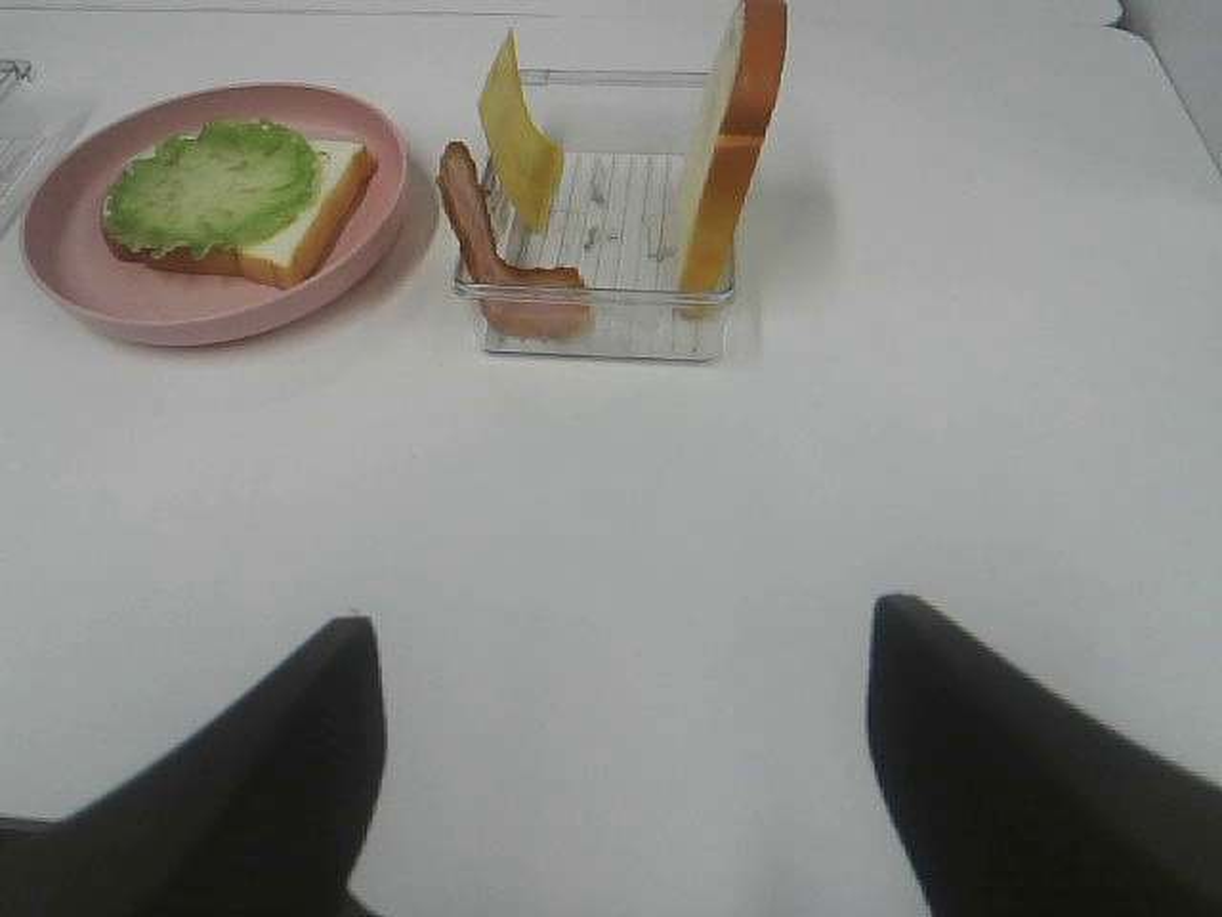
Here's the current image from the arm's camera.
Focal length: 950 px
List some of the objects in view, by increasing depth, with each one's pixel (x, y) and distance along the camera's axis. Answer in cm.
1. bread slice: [741, 90], 40.2 cm
2. bacon strip: [463, 197], 44.5 cm
3. bread slice: [287, 258], 49.5 cm
4. pink plate: [65, 251], 52.0 cm
5. green lettuce leaf: [235, 184], 52.8 cm
6. yellow cheese slice: [526, 159], 53.9 cm

